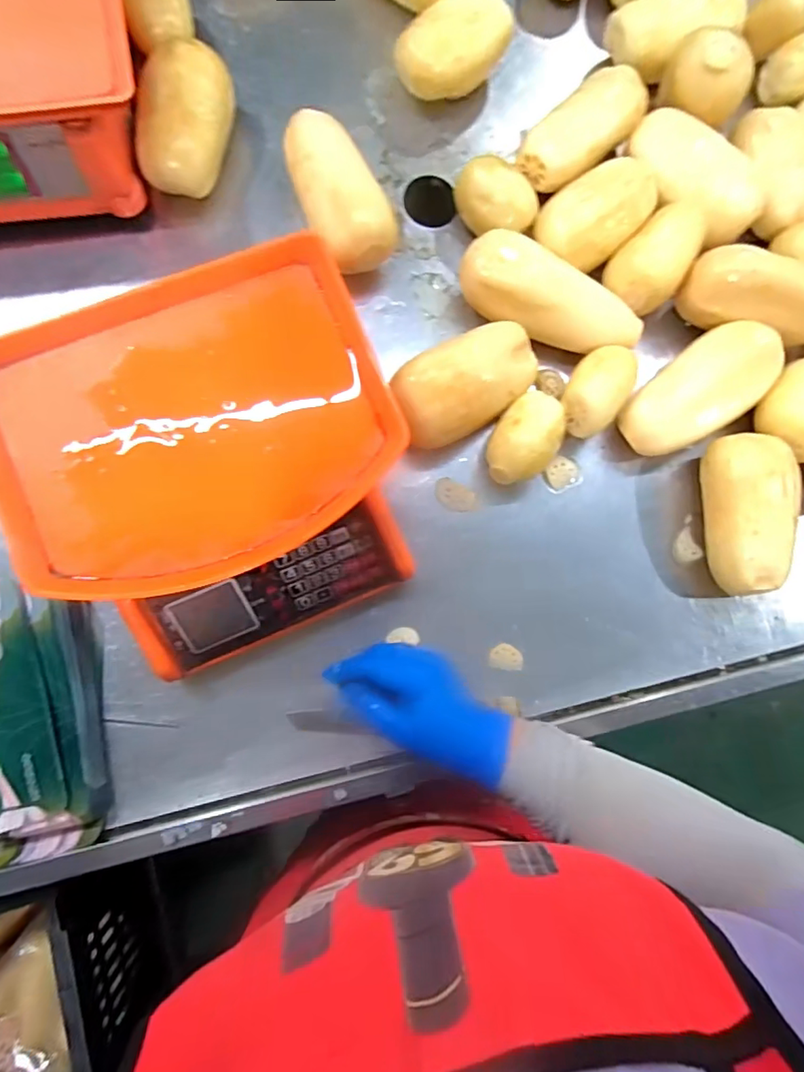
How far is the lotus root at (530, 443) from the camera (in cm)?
51.2
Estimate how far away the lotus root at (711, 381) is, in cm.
52.8
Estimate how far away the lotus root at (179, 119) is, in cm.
51.6
